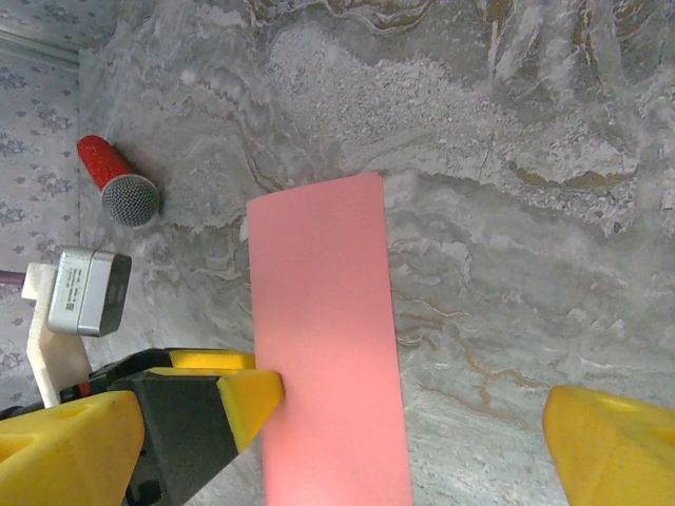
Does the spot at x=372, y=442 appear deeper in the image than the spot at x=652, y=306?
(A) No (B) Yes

(B) Yes

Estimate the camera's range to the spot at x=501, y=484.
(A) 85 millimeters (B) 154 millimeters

(B) 154 millimeters

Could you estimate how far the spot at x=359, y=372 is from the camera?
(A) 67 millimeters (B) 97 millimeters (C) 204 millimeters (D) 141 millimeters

(C) 204 millimeters

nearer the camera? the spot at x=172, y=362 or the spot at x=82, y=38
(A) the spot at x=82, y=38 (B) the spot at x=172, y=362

(B) the spot at x=172, y=362

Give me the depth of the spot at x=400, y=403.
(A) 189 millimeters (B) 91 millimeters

(A) 189 millimeters

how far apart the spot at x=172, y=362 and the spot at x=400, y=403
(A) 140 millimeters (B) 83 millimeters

(A) 140 millimeters

